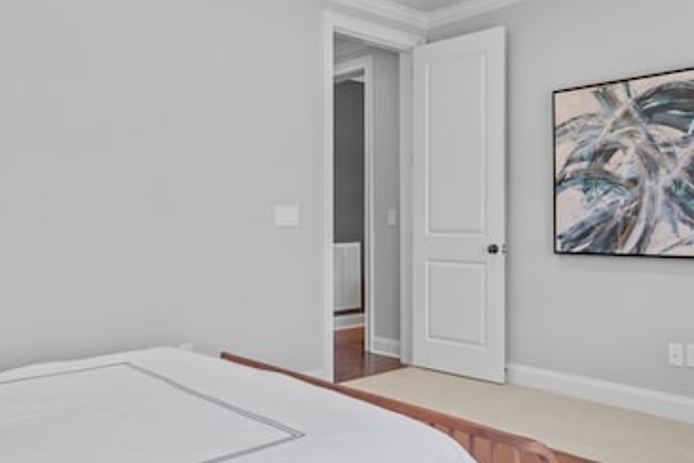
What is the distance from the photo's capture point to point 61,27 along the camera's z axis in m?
3.12

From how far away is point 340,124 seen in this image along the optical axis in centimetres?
725

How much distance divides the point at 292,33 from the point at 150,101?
1026mm

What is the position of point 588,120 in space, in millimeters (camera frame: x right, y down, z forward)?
(1403, -643, 3716)

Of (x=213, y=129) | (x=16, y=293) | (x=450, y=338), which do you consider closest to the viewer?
(x=16, y=293)

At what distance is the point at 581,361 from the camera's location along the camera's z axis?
3849 mm

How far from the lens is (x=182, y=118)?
3.52m

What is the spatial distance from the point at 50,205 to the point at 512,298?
2.69 m

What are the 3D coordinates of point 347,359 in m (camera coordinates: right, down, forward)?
(0.02, 0.97, 5.13)

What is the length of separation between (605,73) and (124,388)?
3.04 m

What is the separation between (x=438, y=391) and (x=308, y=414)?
2610 mm

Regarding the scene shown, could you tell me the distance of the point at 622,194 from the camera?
141 inches

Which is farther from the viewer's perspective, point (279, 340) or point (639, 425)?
point (279, 340)

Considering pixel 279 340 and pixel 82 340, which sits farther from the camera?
pixel 279 340

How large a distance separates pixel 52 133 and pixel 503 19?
277 cm

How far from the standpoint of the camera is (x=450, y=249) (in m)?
4.44

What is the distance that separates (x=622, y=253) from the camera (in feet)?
11.8

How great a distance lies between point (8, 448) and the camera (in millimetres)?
1469

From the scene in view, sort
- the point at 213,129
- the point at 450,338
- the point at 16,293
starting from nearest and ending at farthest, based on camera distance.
1. the point at 16,293
2. the point at 213,129
3. the point at 450,338

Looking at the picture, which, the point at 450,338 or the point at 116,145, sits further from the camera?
the point at 450,338

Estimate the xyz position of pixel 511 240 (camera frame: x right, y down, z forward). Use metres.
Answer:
(1.06, 0.05, 4.22)

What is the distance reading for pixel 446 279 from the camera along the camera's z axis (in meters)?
4.48

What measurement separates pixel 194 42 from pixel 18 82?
2.98 feet
